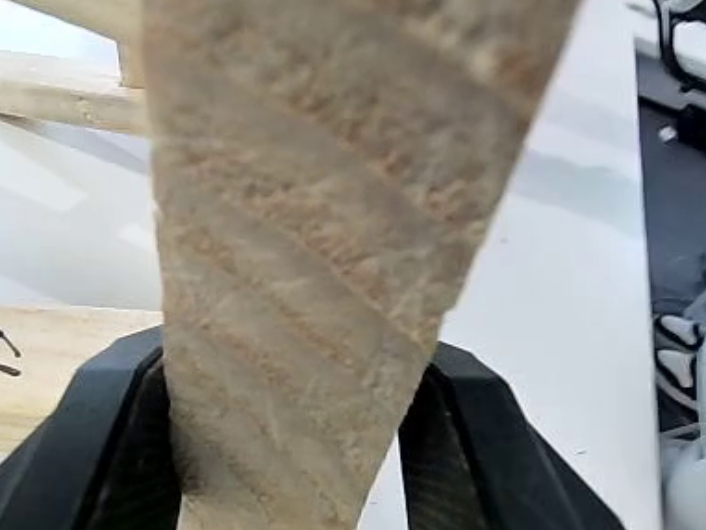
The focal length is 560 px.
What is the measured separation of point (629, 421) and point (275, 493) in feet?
0.740

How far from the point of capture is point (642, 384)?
0.278m

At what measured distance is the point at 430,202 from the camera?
5.7 centimetres

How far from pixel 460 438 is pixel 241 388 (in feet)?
0.092

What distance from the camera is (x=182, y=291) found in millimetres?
63

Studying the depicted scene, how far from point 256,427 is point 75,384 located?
24 millimetres

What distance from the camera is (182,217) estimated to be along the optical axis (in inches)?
2.32

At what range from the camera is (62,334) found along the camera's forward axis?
16.5cm

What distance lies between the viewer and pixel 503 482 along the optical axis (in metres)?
0.064

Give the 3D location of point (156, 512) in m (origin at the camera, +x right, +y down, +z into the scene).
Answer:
(-0.027, 0.034, 0.073)

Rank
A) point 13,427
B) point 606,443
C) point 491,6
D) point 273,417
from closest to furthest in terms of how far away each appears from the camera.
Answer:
point 491,6
point 273,417
point 13,427
point 606,443

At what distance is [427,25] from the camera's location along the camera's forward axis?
51 millimetres

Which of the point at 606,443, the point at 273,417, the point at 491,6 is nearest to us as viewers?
the point at 491,6

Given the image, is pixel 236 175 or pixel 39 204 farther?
pixel 39 204

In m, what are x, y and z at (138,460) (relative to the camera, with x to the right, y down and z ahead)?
(-0.027, 0.025, 0.067)

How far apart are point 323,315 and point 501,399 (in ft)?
0.098

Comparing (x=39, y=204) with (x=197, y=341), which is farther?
(x=39, y=204)

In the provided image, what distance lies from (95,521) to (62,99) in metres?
0.274

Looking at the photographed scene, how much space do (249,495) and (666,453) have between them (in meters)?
0.236

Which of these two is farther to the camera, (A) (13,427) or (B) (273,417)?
(A) (13,427)

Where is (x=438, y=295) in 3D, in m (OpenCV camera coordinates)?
(0.009, 0.003, 0.061)

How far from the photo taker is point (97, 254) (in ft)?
0.796

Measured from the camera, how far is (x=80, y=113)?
11.05 inches
